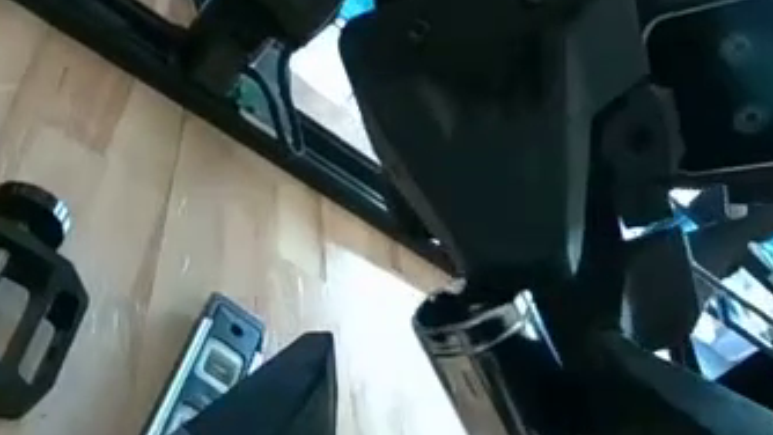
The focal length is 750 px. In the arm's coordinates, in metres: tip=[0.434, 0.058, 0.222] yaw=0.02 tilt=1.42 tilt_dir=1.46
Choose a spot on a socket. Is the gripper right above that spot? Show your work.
Socket: pixel (482, 373)
Going straight down, the gripper lands at: (464, 360)
Error right in the picture ≈ 0.000 m
Error up in the picture ≈ -0.004 m
Picture right, in the arm's axes = (cos(yaw), sin(yaw)) = (cos(0.02), sin(0.02)) = (1.000, 0.020)
Picture up, in the arm's axes = (-sin(yaw), cos(yaw)) = (-0.020, 1.000)
Move = error right × picture right + error up × picture up = 0.000 × (1.000, 0.020) + (-0.004) × (-0.020, 1.000) = (0.000, -0.004) m
Target = tip + move = (0.434, 0.058) + (0.000, -0.004) = (0.434, 0.054) m
Length of the move = √(0.000² + (-0.004)²) = 0.004 m
Lined up (within 0.02 m)? 0.004 < 0.02, so yes
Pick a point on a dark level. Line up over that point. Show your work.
Dark level: pixel (204, 364)
Going straight down, the gripper lands at: (464, 360)
Error right in the picture ≈ 0.044 m (as if seen from straight overhead; perspective puts the point's pixel left of the landing spot)
Error up in the picture ≈ 0.212 m
Picture right, in the arm's axes = (cos(yaw), sin(yaw)) = (cos(0.02), sin(0.02)) = (1.000, 0.020)
Picture up, in the arm's axes = (-sin(yaw), cos(yaw)) = (-0.020, 1.000)
Move = error right × picture right + error up × picture up = 0.044 × (1.000, 0.020) + 0.212 × (-0.020, 1.000) = (0.040, 0.213) m
Target = tip + move = (0.434, 0.058) + (0.040, 0.213) = (0.474, 0.271) m
Length of the move = √(0.040² + 0.213²) = 0.217 m
Lined up before moving (within 0.02 m)? 0.217 ≥ 0.02, so no
